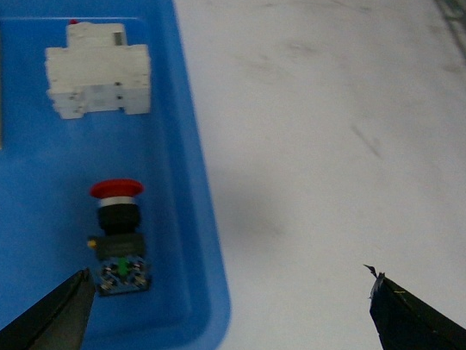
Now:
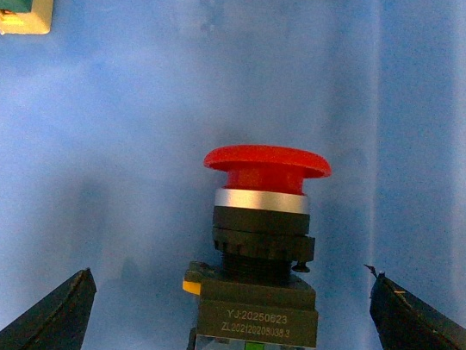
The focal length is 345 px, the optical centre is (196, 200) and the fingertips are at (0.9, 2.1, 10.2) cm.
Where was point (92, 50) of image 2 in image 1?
[26, 153]
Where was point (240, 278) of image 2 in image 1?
[112, 234]
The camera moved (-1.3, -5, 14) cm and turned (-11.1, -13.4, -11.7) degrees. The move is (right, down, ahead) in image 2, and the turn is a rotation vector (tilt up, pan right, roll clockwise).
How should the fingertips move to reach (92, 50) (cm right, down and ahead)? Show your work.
Match in image 1: (26, 153)
Lens distortion: small, but there's too little parallax to triangulate reliably
Depth by eye ~ 13.7 cm
Right of the camera = (x - centre x) * depth / focal length = (92 - 196) * 13.7 / 345 = -4.1 cm
Down from the camera = (y - centre y) * depth / focal length = (50 - 200) * 13.7 / 345 = -6.0 cm
From the fingertips = (right, down, depth) - fingertips = (-4.1, -6.0, 13.7) - (0.9, 2.1, 10.2) = (-5.0, -8.1, 3.5) cm
Is that point where the fingertips would close? no
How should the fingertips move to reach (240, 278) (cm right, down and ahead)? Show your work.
Match in image 1: (112, 234)
Lens distortion: small
Without the rotation = (112, 234) rotated by (11.1, 13.4, 11.7) degrees = (196, 158)
Parallax in y = 158 - 278 = -120 px
Pixels from centre = 158 - 200 = -42 px
Depth = (focal length * move down - pixels from centre * move ahead) / parallax = (345 * (-5) - (-42) * 14) / (-120) = (-1725 - (-588)) / (-120) = -1137 / (-120) = 9.5 cm
Right of the camera = (x - centre x) * depth / focal length = (240 - 196) * 9.5 / 345 = 1.2 cm
Down from the camera = (y - centre y) * depth / focal length = (278 - 200) * 9.5 / 345 = 2.1 cm
From the fingertips = (right, down, depth) - fingertips = (1.2, 2.1, 9.5) - (0.9, 2.1, 10.2) = (0.3, 0.0, -0.7) cm
Is that point where the fingertips would close? yes
